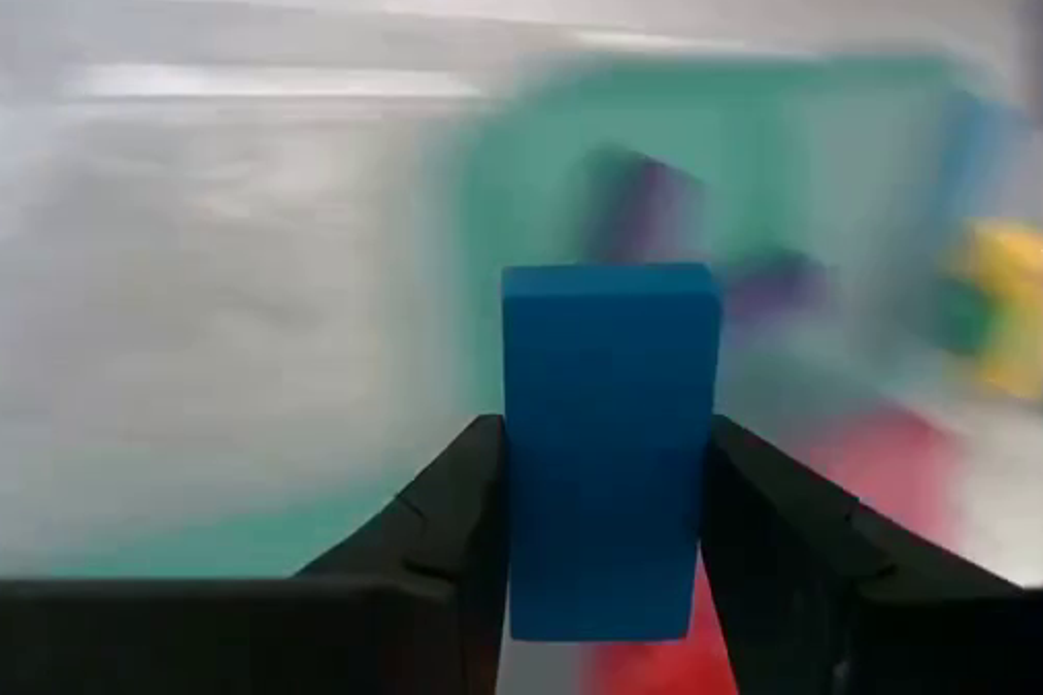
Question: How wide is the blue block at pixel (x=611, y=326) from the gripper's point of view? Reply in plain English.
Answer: Probably around 27 mm.

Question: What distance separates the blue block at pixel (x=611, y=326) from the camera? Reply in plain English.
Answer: Looks like 87 mm.

